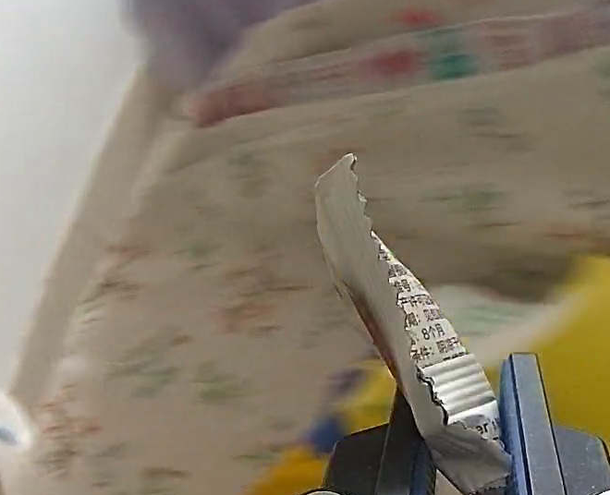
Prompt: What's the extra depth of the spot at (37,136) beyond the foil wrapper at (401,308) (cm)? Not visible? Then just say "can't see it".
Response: Around 75.9 cm deeper.

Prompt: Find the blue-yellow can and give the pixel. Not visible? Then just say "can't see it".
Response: can't see it

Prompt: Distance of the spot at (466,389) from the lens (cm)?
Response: Depth: 9.0 cm.

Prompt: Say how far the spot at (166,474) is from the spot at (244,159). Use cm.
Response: Around 16.3 cm, point to point.

